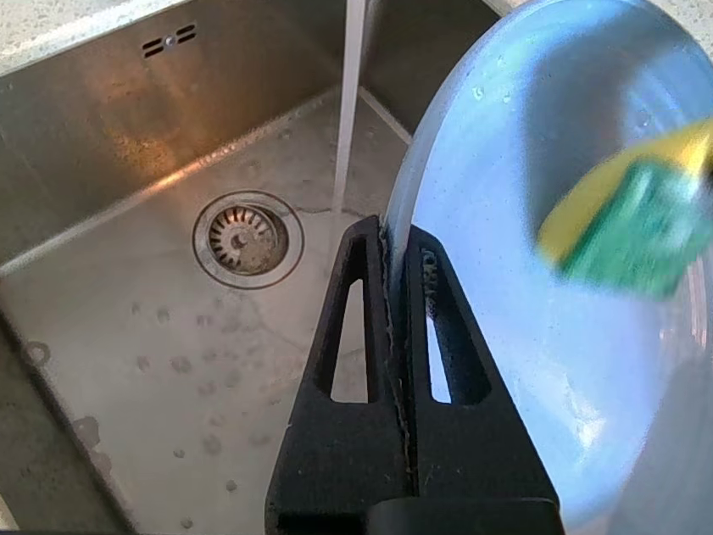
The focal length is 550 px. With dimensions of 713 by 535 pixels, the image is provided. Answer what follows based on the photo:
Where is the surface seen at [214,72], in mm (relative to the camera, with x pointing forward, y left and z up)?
(534, 141, 192)

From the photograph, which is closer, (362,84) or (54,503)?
(54,503)

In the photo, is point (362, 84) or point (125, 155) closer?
point (125, 155)

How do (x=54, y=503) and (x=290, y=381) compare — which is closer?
(x=54, y=503)

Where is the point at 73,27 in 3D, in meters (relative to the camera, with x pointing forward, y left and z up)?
(0.408, 0.217, 0.184)

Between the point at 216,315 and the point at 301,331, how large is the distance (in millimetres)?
89

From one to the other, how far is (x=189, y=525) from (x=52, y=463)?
0.134 m

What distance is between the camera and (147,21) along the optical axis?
44.0cm

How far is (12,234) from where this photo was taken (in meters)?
0.522

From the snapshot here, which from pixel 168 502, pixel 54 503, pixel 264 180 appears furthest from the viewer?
pixel 264 180

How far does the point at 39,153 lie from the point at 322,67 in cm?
32.4

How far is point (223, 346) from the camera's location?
0.549 m

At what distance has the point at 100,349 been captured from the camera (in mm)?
531

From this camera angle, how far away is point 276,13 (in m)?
0.529

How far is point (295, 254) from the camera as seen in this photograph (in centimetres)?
60.2

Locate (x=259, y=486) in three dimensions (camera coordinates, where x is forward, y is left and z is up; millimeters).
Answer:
(494, 88, -197)

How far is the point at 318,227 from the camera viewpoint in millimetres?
620

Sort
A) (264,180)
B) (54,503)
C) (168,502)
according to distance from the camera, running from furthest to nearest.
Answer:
(264,180) → (168,502) → (54,503)

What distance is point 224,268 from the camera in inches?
23.08

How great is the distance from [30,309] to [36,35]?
26.9cm

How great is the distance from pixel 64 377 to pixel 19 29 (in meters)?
0.309

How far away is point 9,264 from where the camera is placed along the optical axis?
54.5cm

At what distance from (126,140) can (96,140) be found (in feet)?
0.107
